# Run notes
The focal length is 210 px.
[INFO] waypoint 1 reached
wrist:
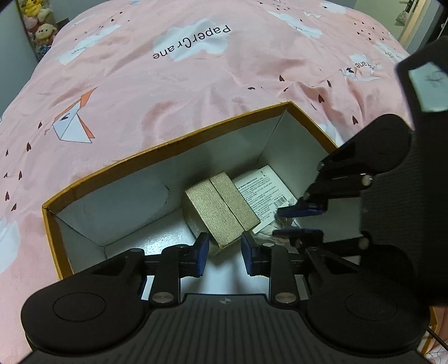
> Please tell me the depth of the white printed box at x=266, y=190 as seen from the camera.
22.7 cm
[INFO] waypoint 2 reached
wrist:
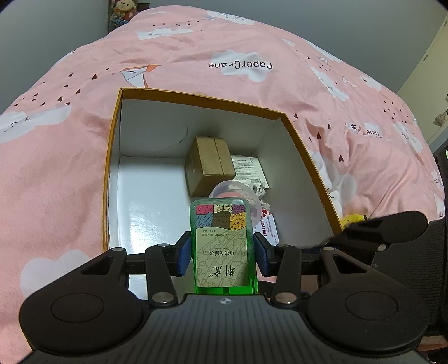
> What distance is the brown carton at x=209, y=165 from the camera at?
24.6 cm
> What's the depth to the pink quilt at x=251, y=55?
49.0 cm
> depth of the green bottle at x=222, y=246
13.8 cm
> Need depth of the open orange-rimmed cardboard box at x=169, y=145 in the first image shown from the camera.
13.1 cm
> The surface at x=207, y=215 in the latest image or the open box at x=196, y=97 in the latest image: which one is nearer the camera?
The surface at x=207, y=215 in the latest image
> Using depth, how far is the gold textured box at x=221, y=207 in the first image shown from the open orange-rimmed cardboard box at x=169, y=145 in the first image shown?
7.1 cm
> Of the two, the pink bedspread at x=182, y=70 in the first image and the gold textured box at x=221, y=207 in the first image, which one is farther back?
The pink bedspread
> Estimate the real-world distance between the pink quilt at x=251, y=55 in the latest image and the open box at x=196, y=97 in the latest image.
39.0 cm
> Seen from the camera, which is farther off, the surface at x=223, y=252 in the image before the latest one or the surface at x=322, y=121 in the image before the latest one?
The surface at x=322, y=121 in the image before the latest one
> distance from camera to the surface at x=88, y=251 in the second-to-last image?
13.9 cm
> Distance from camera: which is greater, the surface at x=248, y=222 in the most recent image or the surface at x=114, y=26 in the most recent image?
The surface at x=114, y=26 in the most recent image
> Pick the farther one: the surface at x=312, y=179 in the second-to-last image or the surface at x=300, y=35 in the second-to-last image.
The surface at x=300, y=35 in the second-to-last image
